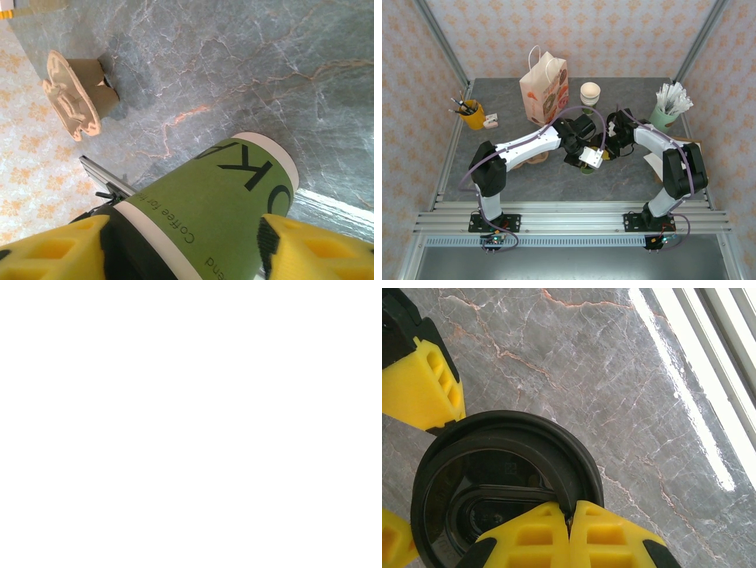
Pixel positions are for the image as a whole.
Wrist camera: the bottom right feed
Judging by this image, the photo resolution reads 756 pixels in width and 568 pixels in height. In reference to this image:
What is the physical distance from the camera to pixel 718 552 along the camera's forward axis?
0.651 ft

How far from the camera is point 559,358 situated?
0.664 feet

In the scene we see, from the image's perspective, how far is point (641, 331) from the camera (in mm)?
193

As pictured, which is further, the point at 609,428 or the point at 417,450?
the point at 417,450

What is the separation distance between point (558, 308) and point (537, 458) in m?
0.166

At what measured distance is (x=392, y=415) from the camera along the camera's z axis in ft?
0.427

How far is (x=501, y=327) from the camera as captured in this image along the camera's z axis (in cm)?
20.6

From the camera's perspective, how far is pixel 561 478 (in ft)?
0.263

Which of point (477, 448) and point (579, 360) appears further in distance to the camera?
point (579, 360)

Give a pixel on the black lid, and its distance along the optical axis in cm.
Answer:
[499,475], 9.6 cm

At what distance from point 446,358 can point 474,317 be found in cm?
10.4

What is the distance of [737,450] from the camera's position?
190 millimetres

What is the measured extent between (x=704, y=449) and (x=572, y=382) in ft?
0.415

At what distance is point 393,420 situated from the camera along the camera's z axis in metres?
0.224

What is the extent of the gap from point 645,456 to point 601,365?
0.089 meters

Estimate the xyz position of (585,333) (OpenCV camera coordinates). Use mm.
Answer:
(17, -83, 198)

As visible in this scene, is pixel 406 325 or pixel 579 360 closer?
pixel 406 325

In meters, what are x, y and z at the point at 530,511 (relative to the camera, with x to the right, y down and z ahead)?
(-0.013, 0.029, 0.080)
